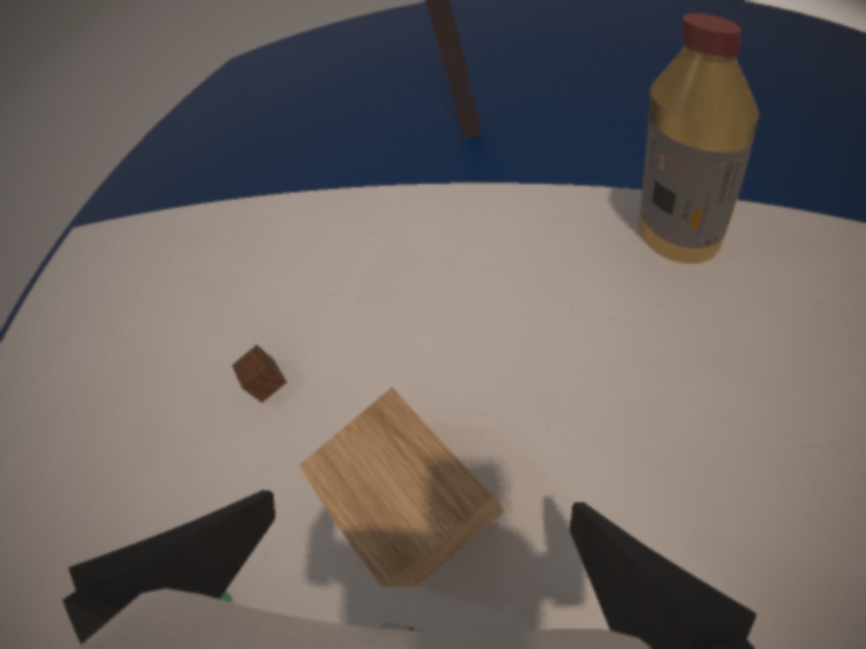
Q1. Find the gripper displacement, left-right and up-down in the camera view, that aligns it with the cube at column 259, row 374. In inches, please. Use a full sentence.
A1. Pointing the fingers straight at the cube at column 259, row 374 calls for a shift of 4.3 in to the left and 1.3 in up.

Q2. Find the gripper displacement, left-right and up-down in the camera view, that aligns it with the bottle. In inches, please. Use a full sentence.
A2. Pointing the fingers straight at the bottle calls for a shift of 5.3 in to the right and 6.1 in up.

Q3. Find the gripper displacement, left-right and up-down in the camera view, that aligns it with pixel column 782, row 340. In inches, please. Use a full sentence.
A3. Pointing the fingers straight at pixel column 782, row 340 calls for a shift of 8.3 in to the right and 2.2 in up.

